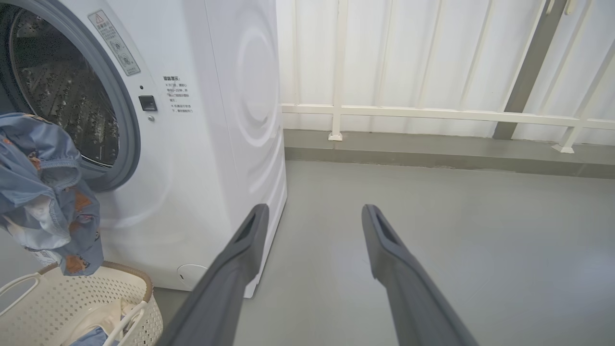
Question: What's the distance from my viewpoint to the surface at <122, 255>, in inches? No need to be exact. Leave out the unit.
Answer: 20

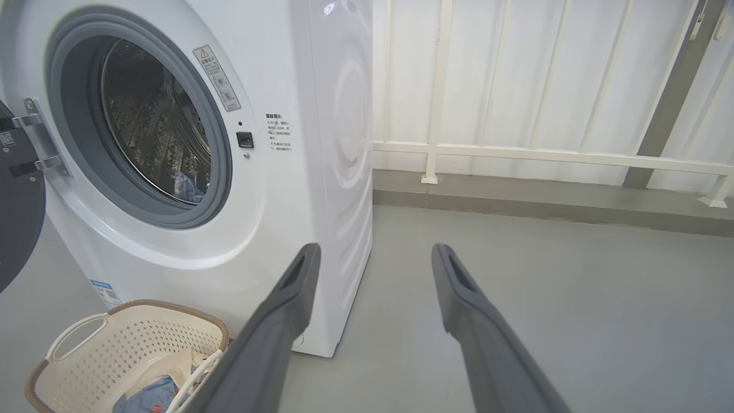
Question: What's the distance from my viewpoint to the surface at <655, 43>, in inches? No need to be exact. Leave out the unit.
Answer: 35

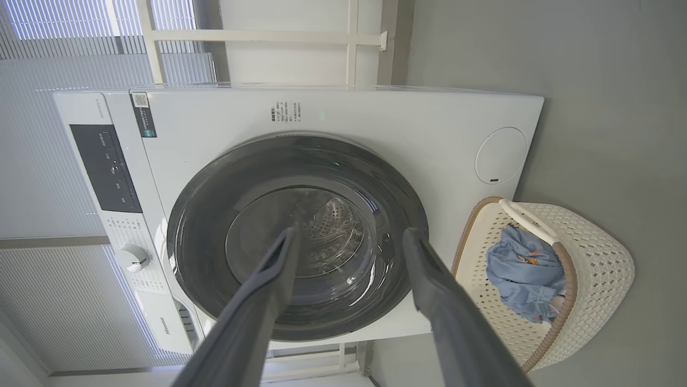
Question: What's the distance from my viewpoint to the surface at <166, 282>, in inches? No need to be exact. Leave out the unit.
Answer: 20

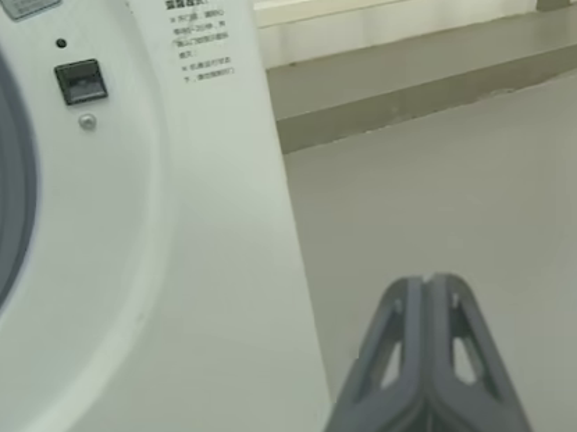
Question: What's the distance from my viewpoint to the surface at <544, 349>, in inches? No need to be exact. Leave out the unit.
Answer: 30

